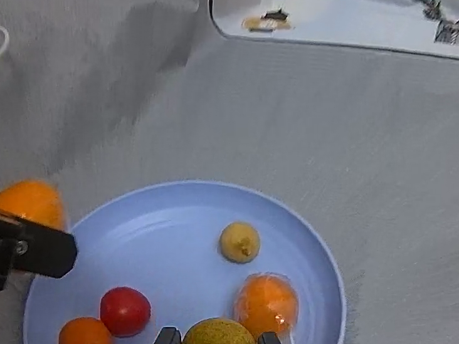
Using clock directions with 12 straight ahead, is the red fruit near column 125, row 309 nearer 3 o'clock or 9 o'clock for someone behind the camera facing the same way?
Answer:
9 o'clock.
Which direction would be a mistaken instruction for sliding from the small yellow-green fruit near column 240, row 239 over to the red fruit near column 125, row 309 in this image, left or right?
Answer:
Right.
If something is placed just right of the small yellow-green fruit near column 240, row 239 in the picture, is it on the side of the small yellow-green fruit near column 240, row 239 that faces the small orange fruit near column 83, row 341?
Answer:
No.
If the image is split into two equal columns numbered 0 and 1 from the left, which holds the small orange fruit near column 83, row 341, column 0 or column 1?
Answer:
Column 0.
